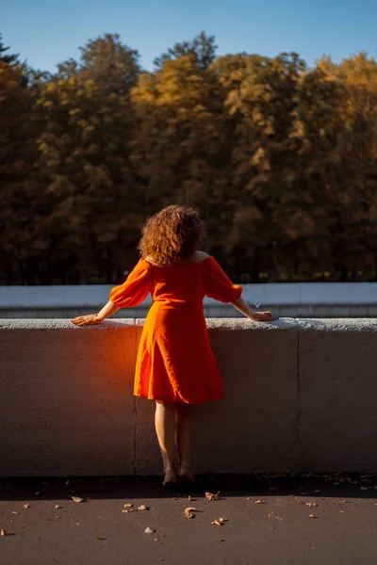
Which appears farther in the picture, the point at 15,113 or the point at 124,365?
the point at 15,113

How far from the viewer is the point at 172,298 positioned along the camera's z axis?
18.1 ft

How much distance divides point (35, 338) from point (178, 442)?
3.61 feet

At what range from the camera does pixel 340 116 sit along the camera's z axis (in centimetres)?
4150

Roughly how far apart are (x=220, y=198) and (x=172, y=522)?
34.7 meters

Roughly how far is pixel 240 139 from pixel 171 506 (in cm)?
3539

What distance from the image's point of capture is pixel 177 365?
5.50 metres

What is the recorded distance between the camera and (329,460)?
590 centimetres

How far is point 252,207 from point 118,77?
23.3m

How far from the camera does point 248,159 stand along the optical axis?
39000 millimetres

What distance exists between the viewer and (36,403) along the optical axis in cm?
582

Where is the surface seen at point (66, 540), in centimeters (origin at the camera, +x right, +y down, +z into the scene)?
(-59, 126, 452)

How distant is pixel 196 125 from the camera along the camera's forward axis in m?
39.4

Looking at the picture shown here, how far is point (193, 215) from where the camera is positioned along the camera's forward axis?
5609mm

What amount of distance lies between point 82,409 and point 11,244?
3395 centimetres

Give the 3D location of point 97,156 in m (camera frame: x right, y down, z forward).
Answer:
(-3.96, -5.48, 40.41)

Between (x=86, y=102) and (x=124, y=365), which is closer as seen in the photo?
(x=124, y=365)

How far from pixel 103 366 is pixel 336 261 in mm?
37816

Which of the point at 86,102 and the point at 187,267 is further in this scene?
the point at 86,102

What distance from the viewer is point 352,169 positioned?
40.9m

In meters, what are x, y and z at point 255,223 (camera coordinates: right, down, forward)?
(2.82, -2.47, 38.91)
